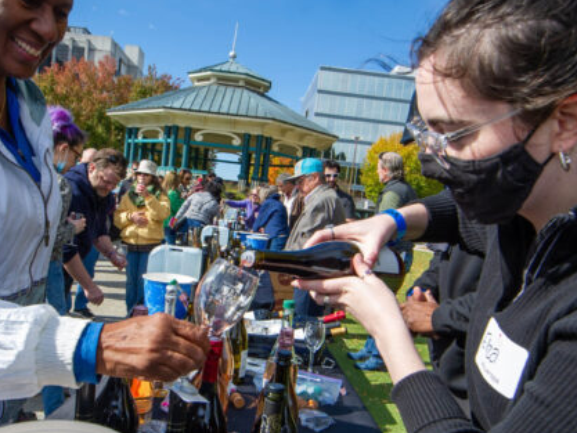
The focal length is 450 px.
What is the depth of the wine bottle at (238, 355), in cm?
237.8
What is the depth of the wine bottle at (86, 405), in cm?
150.5
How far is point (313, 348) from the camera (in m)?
2.656
